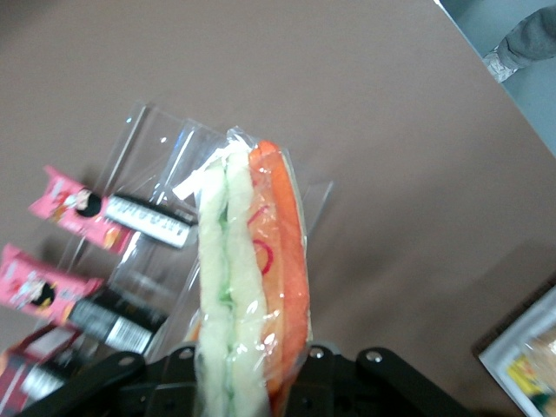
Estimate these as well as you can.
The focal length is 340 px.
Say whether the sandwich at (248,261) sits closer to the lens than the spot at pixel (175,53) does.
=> Yes
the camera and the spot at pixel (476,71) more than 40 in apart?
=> No
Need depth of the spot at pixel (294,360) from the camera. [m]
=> 0.106 m or so.
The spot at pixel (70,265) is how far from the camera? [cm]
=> I'd say 42.1 cm.
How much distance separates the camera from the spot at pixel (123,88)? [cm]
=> About 42.5 cm from the camera.
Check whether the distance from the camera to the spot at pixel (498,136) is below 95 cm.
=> Yes
